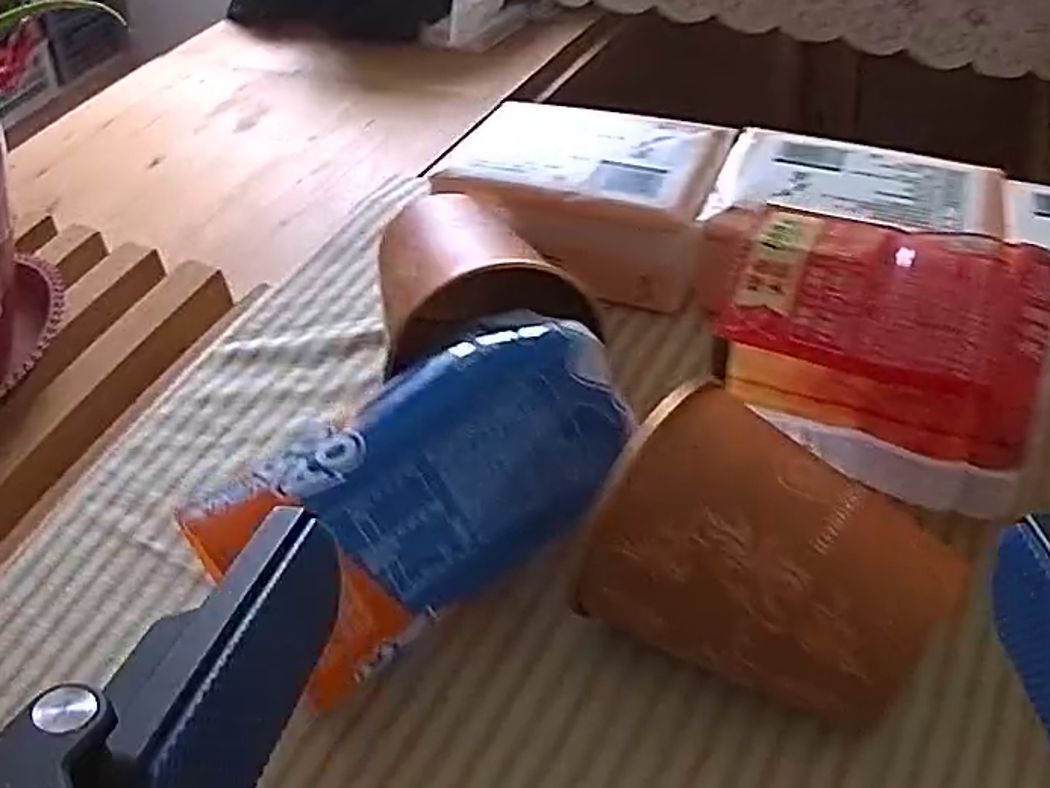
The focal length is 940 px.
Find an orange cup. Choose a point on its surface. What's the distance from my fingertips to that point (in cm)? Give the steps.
Where the fingertips would meet: pixel (668, 521), depth ≈ 12.9 cm
Orange cup: pixel (729, 550), depth ≈ 21.3 cm
Forward = object depth − fingertip depth = 21.3 − 12.9 = 8.4 cm
Right of the fingertips ≈ 1.5 cm
Down from the fingertips ≈ 3.1 cm
Total distance = √(forward² + right² + down²) = √(8.4² + 1.5² + 3.1²) = 9.1 cm
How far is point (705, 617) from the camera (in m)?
0.214
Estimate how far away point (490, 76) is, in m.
1.294
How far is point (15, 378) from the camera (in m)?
0.352
